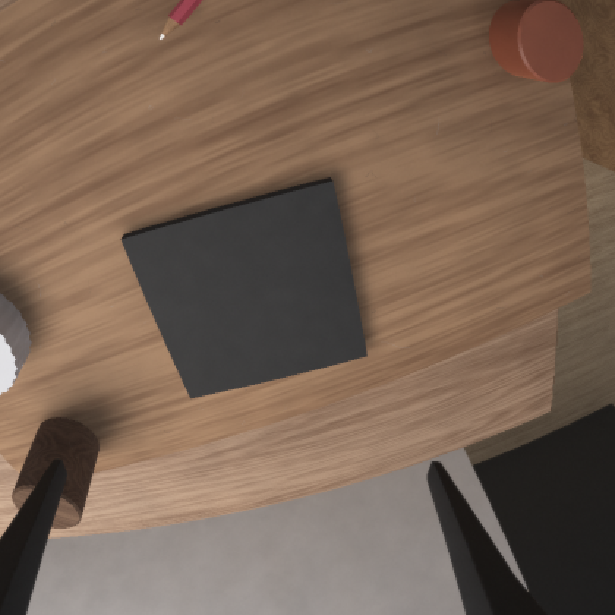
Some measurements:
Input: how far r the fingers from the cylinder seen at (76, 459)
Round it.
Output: 16 cm, roughly.
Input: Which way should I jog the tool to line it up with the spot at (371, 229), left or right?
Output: My answer: right.
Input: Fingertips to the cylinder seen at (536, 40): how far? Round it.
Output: About 19 cm straight-line.
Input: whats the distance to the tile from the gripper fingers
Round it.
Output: It's 11 cm.
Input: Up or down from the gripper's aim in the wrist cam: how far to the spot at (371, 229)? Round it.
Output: The spot at (371, 229) is 3 cm up.
